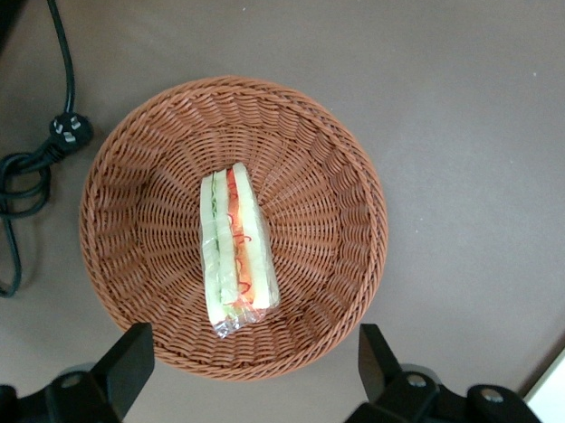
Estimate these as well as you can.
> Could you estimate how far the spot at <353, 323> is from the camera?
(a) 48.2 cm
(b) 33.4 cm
(b) 33.4 cm
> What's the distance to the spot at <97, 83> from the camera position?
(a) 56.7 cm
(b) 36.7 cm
(b) 36.7 cm
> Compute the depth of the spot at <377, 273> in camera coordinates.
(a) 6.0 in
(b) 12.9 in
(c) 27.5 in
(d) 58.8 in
(b) 12.9 in
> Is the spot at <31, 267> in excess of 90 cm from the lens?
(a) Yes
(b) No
(b) No
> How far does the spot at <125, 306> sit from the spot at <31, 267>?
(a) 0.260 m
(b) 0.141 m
(b) 0.141 m
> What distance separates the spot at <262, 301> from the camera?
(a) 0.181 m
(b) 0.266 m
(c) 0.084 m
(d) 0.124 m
(b) 0.266 m
